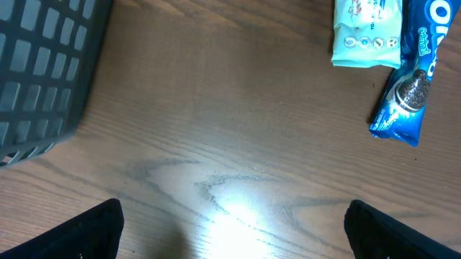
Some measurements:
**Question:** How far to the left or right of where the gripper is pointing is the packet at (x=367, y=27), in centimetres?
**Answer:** 15.2 centimetres to the right

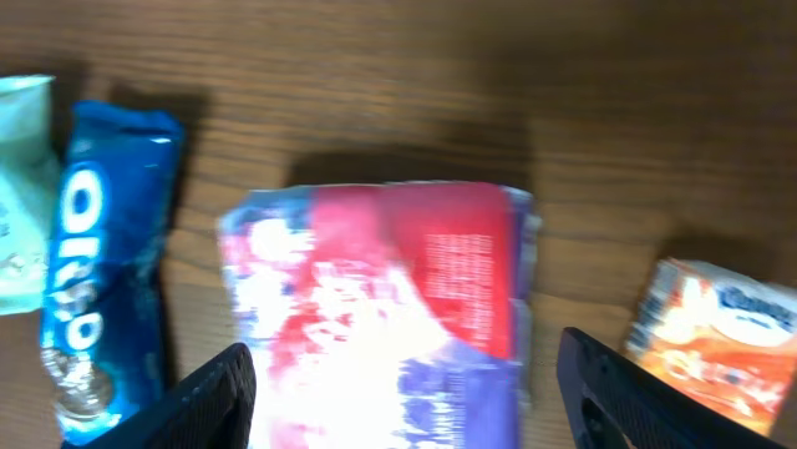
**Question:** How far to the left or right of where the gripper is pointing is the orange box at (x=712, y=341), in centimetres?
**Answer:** 12.6 centimetres to the right

